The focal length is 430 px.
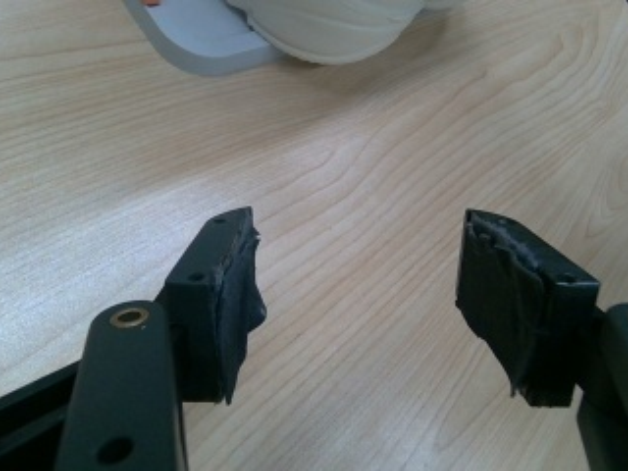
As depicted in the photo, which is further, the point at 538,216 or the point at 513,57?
the point at 513,57

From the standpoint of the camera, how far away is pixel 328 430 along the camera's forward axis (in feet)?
0.518

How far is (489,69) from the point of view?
29.7 centimetres

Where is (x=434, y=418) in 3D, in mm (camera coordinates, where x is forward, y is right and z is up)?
(179, 51, -78)

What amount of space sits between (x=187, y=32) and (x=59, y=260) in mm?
108

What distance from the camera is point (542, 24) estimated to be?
0.361 meters

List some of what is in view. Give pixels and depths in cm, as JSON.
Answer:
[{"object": "cream shoe", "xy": [330, 24], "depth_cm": 18.0}]

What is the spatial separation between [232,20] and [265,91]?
34 mm

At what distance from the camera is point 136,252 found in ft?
0.495

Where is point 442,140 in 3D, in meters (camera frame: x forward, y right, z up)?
(0.247, 0.075, 0.055)

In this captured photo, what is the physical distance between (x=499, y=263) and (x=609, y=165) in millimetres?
311

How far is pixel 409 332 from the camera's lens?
18.9cm

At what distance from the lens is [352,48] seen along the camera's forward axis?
192 mm

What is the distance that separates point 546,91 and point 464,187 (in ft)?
0.490

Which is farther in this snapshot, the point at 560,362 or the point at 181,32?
the point at 181,32

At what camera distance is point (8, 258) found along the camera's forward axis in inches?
5.25

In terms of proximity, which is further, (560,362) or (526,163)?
(526,163)

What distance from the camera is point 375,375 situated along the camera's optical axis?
174 mm
